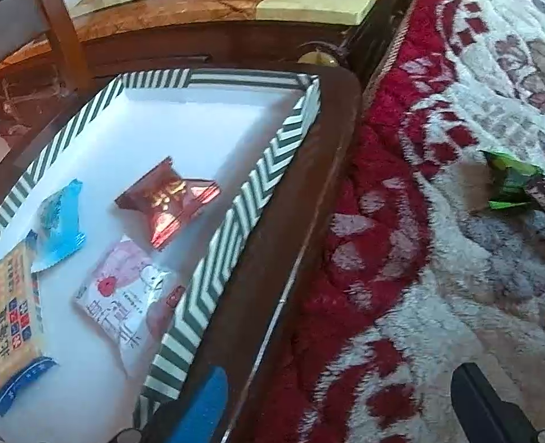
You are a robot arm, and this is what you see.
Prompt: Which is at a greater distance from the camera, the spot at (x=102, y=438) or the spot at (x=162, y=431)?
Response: The spot at (x=102, y=438) is the farther one.

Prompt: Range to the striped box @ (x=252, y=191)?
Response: 0.199m or so.

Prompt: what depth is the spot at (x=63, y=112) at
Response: It's roughly 0.391m from the lens.

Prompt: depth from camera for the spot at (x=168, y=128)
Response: About 0.300m.

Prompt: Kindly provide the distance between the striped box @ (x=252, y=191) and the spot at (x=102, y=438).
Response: ~0.164m

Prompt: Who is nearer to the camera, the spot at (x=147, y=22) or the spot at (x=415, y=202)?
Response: It looks like the spot at (x=415, y=202) is nearer.

